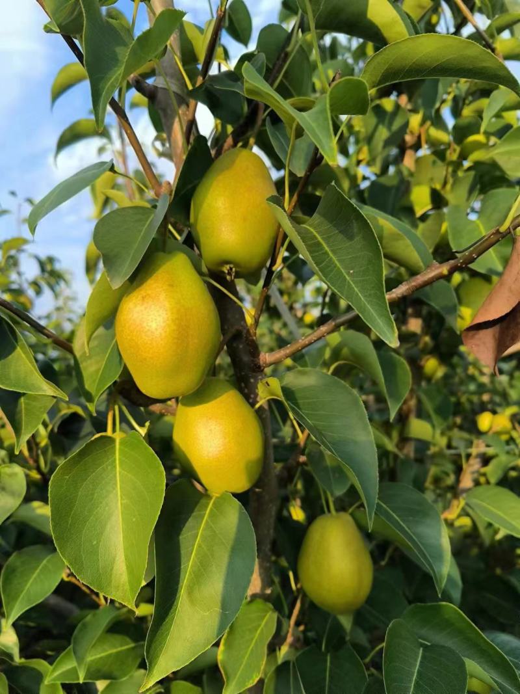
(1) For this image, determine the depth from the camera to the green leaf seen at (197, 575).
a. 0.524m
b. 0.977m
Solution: a.
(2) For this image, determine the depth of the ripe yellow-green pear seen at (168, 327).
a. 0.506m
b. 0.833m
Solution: a.
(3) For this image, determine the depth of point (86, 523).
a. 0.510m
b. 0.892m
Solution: a.
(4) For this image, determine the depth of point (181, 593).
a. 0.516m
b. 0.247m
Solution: a.
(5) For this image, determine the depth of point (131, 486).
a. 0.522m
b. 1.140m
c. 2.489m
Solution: a.
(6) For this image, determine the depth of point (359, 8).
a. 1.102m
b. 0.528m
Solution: b.
